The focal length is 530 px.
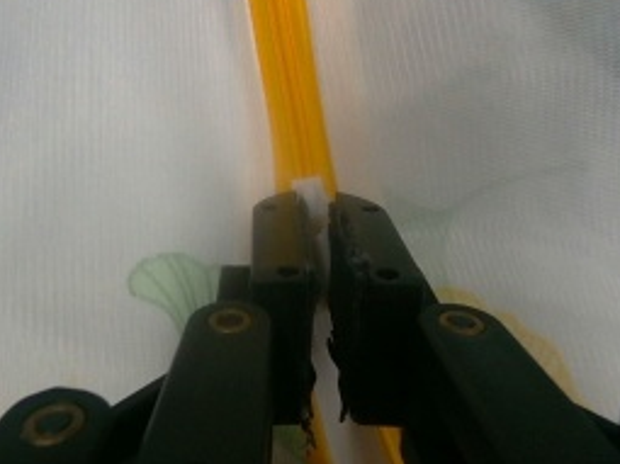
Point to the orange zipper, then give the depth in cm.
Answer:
[283, 71], 10.2 cm

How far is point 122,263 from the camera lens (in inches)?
3.79

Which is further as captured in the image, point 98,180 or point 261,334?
point 98,180

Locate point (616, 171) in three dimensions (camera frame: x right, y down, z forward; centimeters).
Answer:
(7.3, -1.5, 13.2)

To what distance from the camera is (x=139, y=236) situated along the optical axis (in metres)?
0.097

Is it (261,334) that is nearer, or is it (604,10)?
(261,334)

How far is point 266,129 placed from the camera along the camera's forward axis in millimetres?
103

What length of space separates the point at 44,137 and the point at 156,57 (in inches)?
1.21

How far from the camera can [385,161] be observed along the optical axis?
11.5 cm

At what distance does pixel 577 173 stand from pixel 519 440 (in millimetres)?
94

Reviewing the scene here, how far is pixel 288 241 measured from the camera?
0.084 meters

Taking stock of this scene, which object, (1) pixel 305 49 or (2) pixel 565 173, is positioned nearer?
(1) pixel 305 49

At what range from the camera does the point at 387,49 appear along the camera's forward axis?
0.127 m

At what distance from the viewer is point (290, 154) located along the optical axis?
104 mm

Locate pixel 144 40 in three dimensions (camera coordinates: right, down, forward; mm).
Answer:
(-38, -44, 116)

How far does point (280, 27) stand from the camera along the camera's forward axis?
101 mm

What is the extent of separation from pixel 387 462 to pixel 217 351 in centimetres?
5.0

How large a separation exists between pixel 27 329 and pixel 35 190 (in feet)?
0.101
